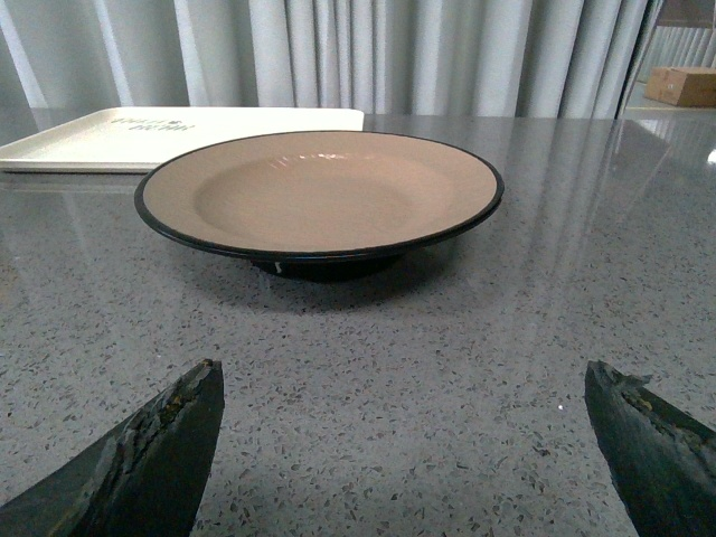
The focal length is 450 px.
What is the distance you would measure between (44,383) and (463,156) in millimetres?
280

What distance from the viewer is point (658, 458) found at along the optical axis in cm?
7.8

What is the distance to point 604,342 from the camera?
0.714ft

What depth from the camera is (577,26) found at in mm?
624

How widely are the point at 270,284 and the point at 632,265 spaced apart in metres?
0.230

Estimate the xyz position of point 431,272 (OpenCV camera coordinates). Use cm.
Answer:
(4.5, -0.1, 27.5)

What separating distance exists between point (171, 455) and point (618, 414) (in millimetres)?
85

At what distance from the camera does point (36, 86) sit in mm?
699

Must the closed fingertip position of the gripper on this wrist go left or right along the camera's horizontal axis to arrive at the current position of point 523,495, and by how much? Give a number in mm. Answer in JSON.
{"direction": "right", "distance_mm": 47}

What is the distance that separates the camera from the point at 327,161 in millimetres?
363

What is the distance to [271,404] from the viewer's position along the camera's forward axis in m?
0.181

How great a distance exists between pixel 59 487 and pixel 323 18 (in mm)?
682

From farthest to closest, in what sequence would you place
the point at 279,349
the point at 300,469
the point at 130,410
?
1. the point at 279,349
2. the point at 130,410
3. the point at 300,469

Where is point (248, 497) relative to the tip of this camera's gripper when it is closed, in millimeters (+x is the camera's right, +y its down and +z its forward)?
(-44, 51, 46)

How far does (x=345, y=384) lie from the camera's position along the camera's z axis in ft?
0.627

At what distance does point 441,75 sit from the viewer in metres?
0.665

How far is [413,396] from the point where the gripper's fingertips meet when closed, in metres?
0.090

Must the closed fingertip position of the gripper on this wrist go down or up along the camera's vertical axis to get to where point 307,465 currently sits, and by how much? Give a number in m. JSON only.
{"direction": "down", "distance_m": 0.045}

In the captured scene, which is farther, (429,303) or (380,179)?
(380,179)

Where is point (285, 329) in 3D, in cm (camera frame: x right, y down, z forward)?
(-3.6, 2.8, 22.4)

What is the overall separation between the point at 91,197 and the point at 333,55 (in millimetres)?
417

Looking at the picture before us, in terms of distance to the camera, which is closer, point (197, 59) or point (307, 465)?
point (307, 465)

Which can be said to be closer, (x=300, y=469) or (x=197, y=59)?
(x=300, y=469)

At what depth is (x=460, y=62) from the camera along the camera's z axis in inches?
26.60

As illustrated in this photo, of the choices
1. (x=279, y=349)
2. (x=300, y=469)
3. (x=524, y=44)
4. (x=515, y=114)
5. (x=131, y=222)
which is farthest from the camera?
(x=515, y=114)

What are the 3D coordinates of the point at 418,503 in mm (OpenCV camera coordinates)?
(20, 75, 145)

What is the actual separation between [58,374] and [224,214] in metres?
0.139
